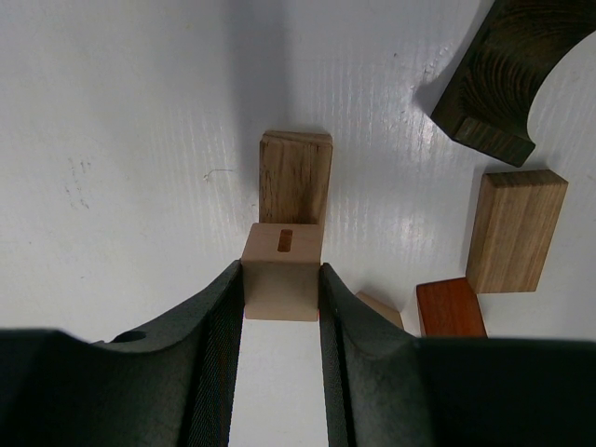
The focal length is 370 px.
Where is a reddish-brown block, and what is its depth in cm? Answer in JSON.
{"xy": [451, 307], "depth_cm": 19.3}
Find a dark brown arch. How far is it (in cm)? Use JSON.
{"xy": [507, 74], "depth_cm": 12.7}
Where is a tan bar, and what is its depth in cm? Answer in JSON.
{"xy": [295, 177], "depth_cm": 15.2}
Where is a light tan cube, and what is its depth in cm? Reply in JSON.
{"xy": [282, 270], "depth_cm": 13.4}
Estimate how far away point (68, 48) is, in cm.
14.4
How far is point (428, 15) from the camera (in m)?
0.132
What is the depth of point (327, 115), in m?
0.153
